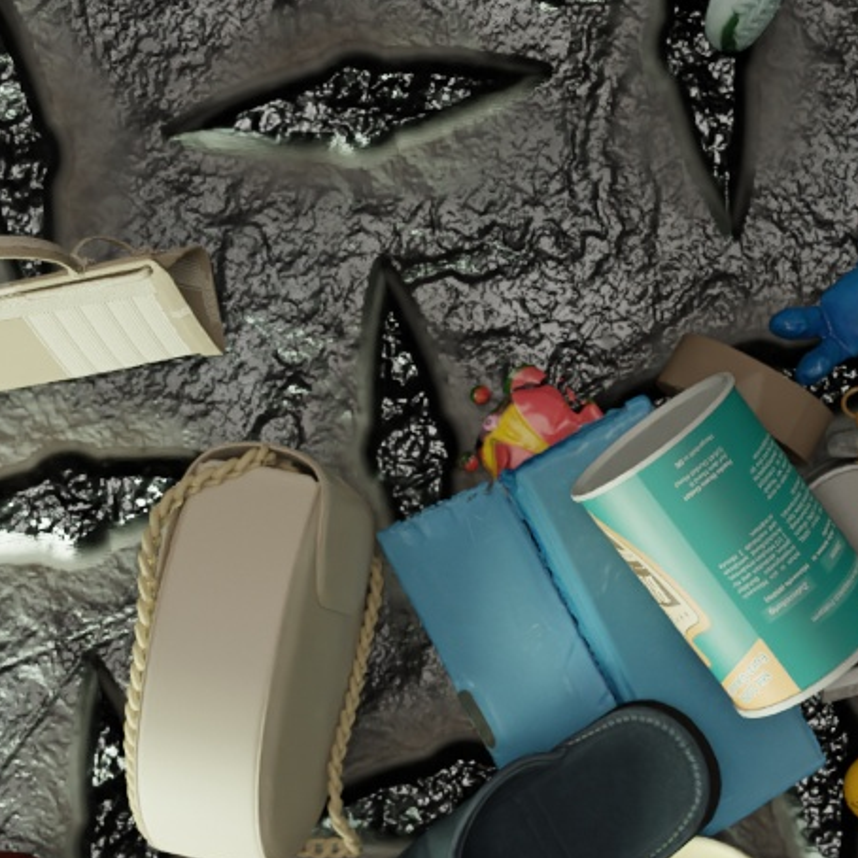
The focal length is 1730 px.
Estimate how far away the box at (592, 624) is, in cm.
94.3
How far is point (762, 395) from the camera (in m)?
0.925
